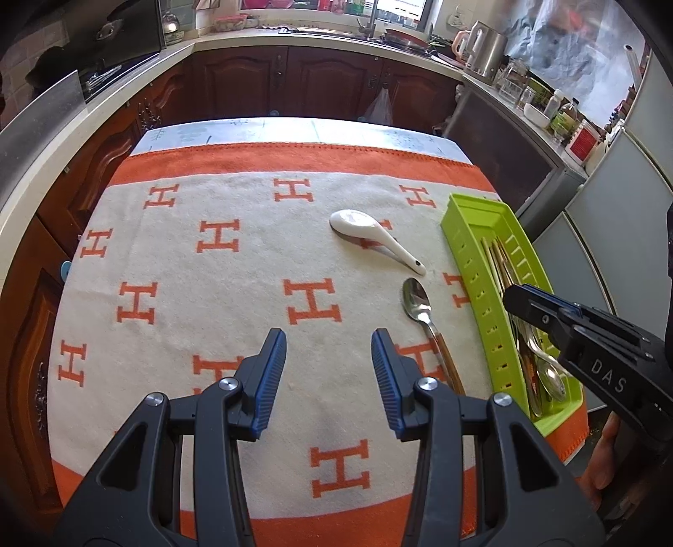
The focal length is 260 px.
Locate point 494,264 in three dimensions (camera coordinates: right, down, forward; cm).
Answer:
(21.7, -0.1, 29.3)

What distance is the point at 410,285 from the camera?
0.810 ft

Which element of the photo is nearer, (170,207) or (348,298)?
(348,298)

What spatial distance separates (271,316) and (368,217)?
14.9 centimetres

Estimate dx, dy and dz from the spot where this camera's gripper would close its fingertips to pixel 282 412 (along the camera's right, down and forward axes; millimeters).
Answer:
(-37, 81, 46)

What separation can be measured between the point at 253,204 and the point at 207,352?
0.173m

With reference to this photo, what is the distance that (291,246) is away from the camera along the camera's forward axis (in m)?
0.264

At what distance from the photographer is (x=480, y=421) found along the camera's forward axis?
6.2 cm

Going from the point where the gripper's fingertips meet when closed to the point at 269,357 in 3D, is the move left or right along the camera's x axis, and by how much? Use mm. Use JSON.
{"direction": "left", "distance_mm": 24}

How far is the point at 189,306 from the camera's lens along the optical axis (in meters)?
0.210

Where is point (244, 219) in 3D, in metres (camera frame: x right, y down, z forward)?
(-0.095, -0.051, 0.274)

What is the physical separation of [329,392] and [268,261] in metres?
0.135

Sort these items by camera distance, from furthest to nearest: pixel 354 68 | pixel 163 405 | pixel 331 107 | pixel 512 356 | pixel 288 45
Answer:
pixel 331 107, pixel 354 68, pixel 288 45, pixel 512 356, pixel 163 405

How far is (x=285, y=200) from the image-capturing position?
0.978 feet

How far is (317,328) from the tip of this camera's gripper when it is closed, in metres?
0.093

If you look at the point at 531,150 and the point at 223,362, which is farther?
the point at 531,150

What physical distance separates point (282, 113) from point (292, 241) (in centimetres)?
87.6

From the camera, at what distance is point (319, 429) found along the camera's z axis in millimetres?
173

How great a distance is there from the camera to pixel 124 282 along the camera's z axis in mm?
206

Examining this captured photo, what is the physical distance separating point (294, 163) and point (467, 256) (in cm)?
25.8

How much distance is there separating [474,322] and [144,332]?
33.4cm

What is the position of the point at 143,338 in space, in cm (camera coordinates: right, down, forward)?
(-16.9, 6.7, 18.3)

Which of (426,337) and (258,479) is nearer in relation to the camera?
(258,479)

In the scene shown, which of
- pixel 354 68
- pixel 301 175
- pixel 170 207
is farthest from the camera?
pixel 354 68

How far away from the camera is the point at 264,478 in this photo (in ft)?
0.468

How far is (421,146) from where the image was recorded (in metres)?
0.452

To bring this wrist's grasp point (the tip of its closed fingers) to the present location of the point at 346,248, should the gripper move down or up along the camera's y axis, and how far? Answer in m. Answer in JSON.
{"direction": "up", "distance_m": 0.052}
